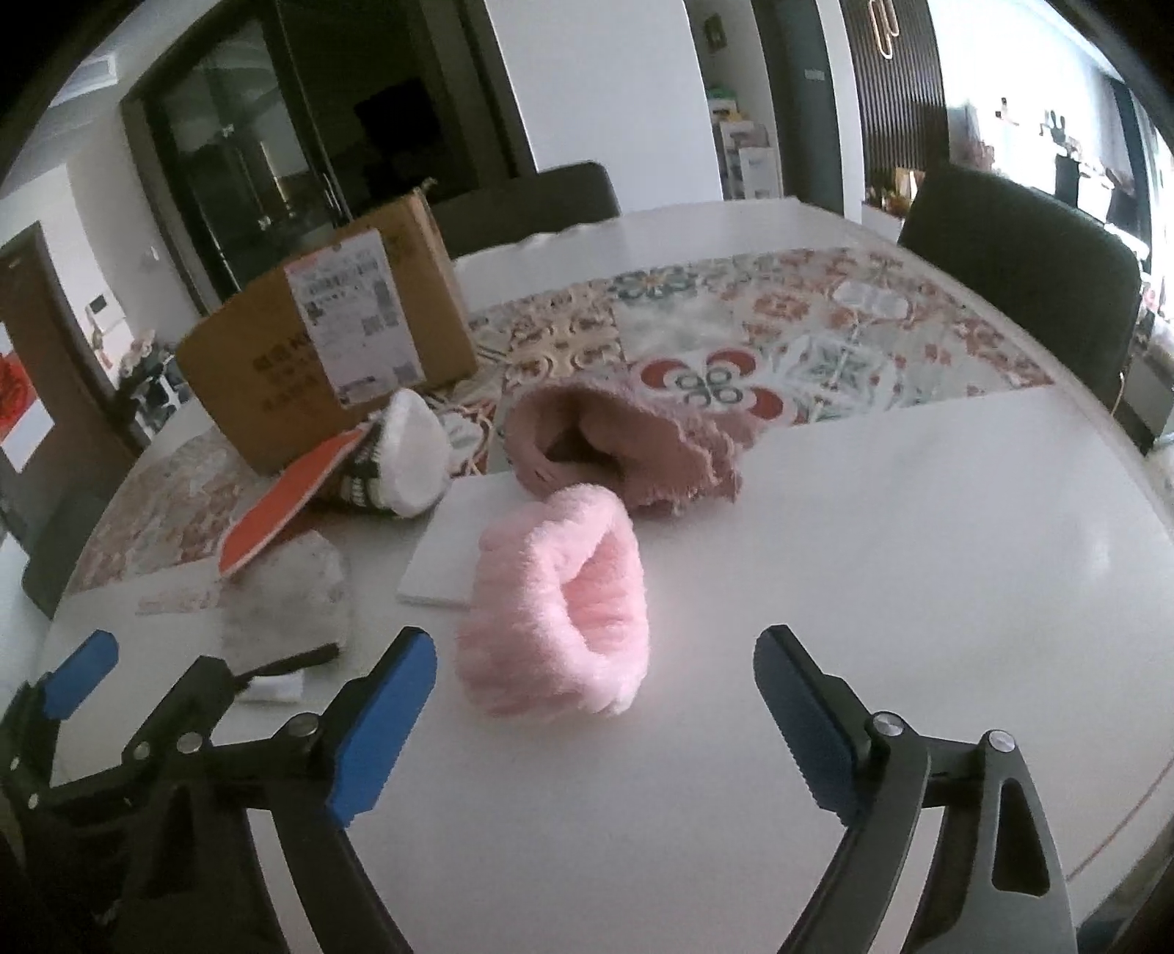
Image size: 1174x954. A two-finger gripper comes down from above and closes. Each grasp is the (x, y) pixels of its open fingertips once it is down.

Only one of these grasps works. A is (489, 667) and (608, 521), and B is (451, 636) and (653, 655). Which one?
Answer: B

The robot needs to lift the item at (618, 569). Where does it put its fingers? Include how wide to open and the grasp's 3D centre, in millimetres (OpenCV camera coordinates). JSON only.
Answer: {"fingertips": [[445, 616], [664, 599]], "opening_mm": 82, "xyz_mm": [-16, 37, 156]}

